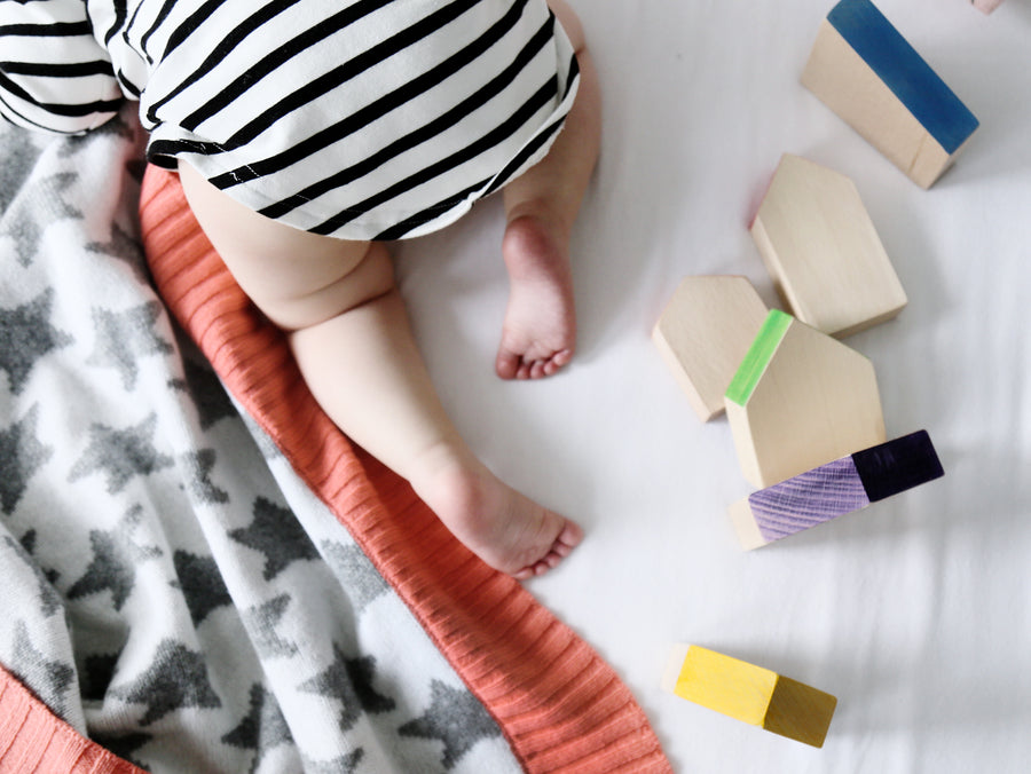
Q1. Compute the real length of the house-shaped wooden block seen at (825, 250). Use mm.
A1. ~111 mm

Q2. How far into the scene is the house-shaped wooden block seen at (825, 250), counting from the camera (mm)?
A2. ~754 mm

Q3. Counting whichever dimension is longest, which is bigger, the yellow painted block seen at (749, 693) or the wooden block seen at (835, 490)?
A3. the wooden block

Q4. Give me the range from the camera to the yellow painted block seen at (749, 693). Use mm.
A4. ~686 mm

Q5. width of the house-shaped wooden block seen at (825, 250) (mm)?
A5. ~68 mm

Q6. Using depth, how far is the house-shaped wooden block seen at (825, 250) from the wooden block seen at (835, 490) (mm)?
A6. ~159 mm

